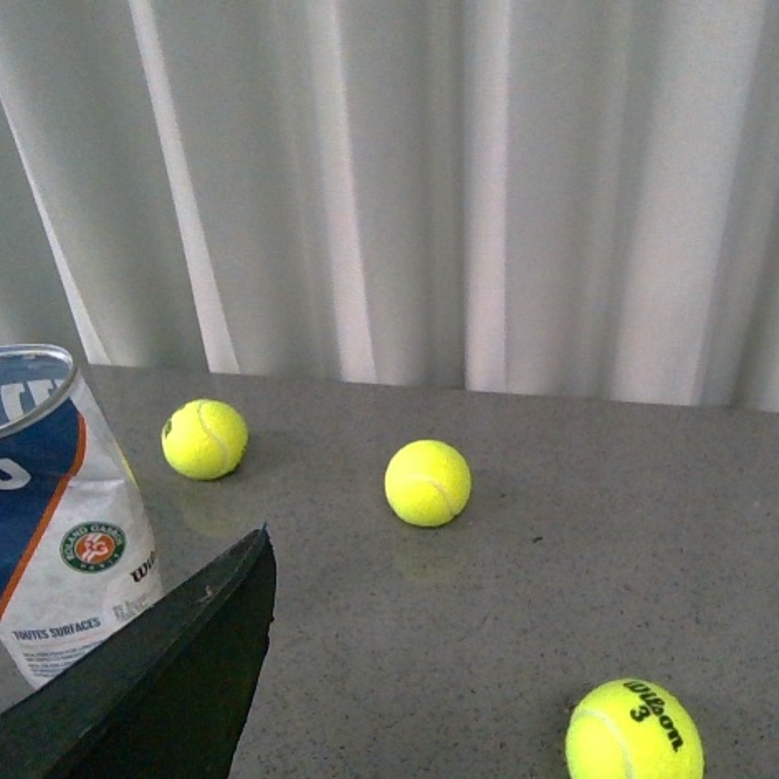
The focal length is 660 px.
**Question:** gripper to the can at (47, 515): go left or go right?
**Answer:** left

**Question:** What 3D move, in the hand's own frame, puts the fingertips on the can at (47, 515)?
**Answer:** left: 0.206 m, then down: 0.120 m, then forward: 0.153 m

